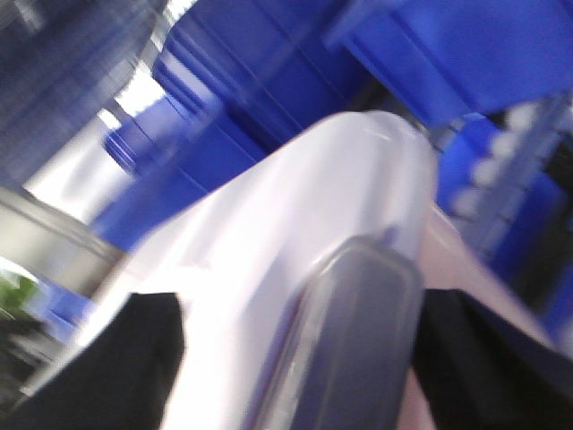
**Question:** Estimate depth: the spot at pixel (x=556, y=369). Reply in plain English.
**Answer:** I'd estimate 2.9 in.

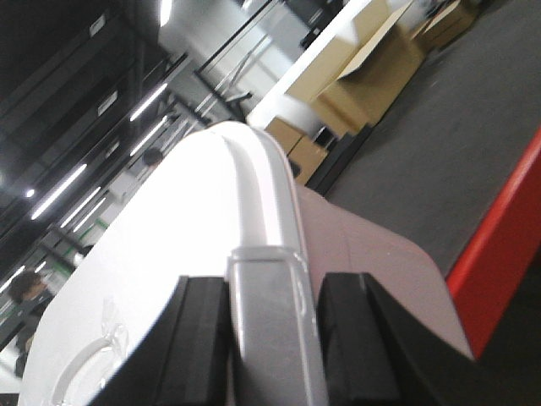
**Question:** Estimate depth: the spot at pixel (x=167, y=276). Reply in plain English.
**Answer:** I'd estimate 6.4 in.

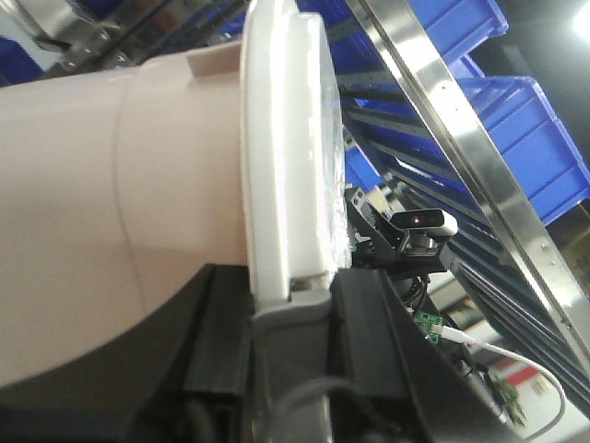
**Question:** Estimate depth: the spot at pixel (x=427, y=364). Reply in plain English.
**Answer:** I'd estimate 3.0 in.

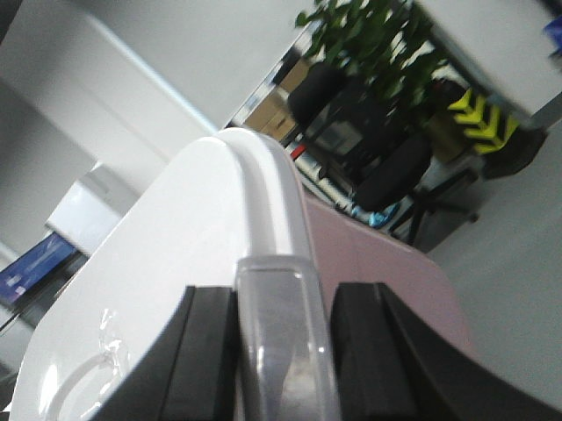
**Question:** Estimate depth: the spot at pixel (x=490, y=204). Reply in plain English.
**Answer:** I'd estimate 88.6 in.

